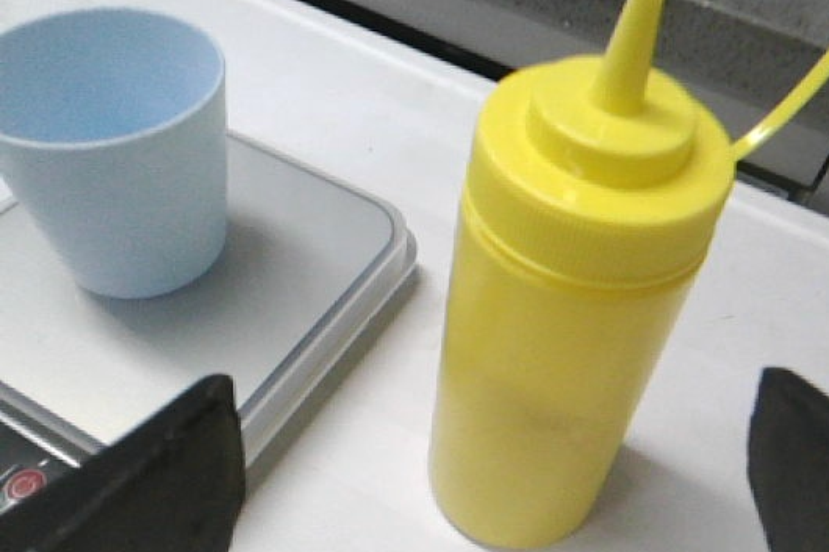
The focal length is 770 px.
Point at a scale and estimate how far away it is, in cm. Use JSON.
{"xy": [318, 254], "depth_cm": 30.7}
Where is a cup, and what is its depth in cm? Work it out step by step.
Position in the image: (113, 97)
Opposite edges: (113, 8), (113, 296)
Apparent span = 296 − 8 = 288 px
Real span ≈ 10.0 cm
Distance from the camera = focal length × real span / apparent span = 770 × 10.0 / 288 = 26.7 cm
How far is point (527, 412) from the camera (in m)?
0.207
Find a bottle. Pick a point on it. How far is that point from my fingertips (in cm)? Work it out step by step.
Where the fingertips would meet: pixel (515, 430), depth ≈ 11.7 cm
Bottle: pixel (599, 175), depth ≈ 16.2 cm
Ahead = object depth − fingertip depth = 16.2 − 11.7 = 4.5 cm
Right of the fingertips ≈ 1.9 cm
Down from the fingertips ≈ -4.1 cm
Total distance = √(ahead² + right² + down²) = √(4.5² + 1.9² + (-4.1)²) = 6.4 cm
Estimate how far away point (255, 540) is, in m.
0.261
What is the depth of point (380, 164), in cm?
40.4
